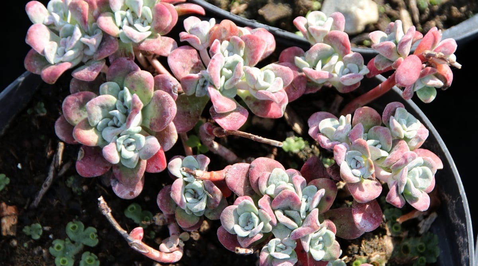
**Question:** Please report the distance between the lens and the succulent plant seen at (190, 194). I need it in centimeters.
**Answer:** about 23.3 centimeters

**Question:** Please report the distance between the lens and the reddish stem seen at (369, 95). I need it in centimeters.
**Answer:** about 25.1 centimeters

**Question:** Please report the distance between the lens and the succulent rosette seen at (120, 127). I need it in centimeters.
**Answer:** about 22.5 centimeters

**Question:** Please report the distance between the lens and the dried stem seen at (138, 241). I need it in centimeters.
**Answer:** about 23.1 centimeters

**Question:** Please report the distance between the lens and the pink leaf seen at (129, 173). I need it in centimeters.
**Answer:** about 23.0 centimeters

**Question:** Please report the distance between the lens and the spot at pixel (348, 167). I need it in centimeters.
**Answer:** about 21.8 centimeters

